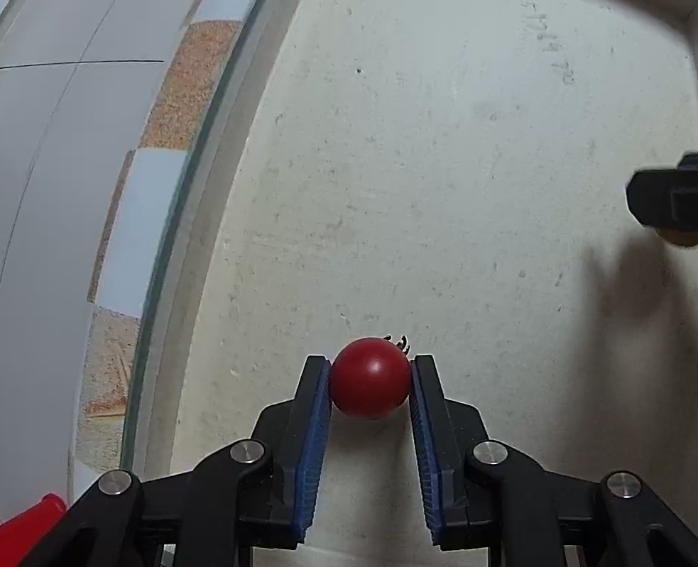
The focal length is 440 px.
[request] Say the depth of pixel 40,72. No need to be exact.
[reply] It's about 85 centimetres away.
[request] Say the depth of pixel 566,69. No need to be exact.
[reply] It's about 15 centimetres away.
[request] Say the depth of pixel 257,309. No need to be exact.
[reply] It's about 15 centimetres away.
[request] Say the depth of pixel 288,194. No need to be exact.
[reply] It's about 15 centimetres away.
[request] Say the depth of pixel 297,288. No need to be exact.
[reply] It's about 15 centimetres away.
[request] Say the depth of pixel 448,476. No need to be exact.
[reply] It's about 7 centimetres away.
